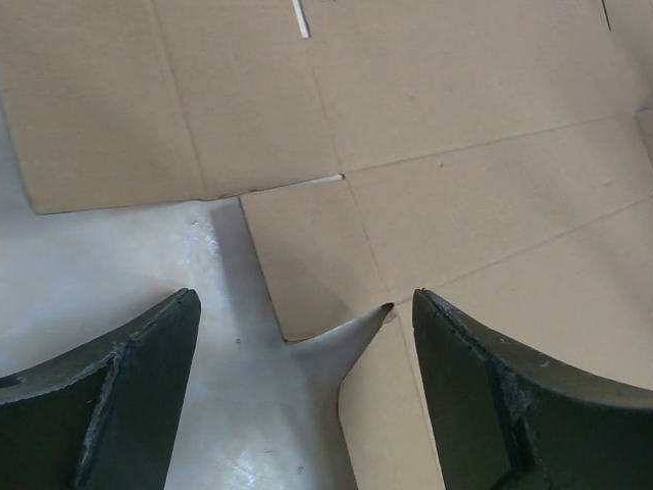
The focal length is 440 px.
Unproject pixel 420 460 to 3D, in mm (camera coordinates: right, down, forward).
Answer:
(40, 93, 191)

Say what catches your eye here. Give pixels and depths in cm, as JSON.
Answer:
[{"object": "paper box", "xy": [436, 123], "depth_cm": 21.8}]

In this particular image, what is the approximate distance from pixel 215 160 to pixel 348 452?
4.86 inches

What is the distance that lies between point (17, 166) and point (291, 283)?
0.320ft

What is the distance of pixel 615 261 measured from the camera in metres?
0.283

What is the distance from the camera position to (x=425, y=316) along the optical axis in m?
0.137

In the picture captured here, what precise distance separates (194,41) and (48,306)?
4.15 inches

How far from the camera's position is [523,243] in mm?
241

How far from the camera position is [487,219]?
228mm

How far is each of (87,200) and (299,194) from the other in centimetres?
7.6

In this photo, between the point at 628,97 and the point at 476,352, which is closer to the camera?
the point at 476,352

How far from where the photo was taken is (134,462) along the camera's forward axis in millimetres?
92

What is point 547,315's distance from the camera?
0.798 feet

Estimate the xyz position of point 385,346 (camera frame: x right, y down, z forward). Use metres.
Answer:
(0.025, 0.043, 0.188)

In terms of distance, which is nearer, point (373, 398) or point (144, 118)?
point (144, 118)

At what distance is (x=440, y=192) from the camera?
0.702ft

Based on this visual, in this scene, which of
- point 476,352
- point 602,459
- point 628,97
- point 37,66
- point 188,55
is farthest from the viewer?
point 628,97

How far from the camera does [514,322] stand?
0.230m
